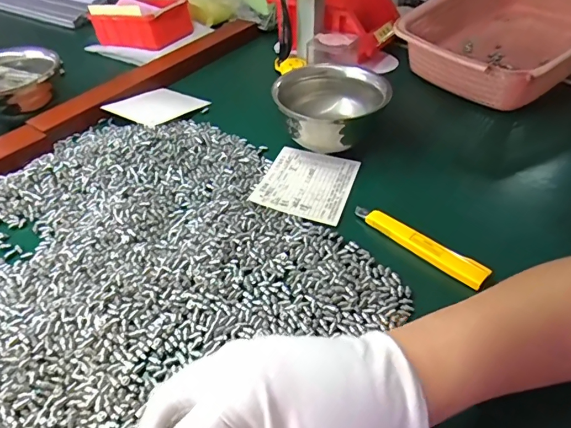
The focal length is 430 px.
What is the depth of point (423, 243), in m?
0.376
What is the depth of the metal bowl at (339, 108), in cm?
49.1
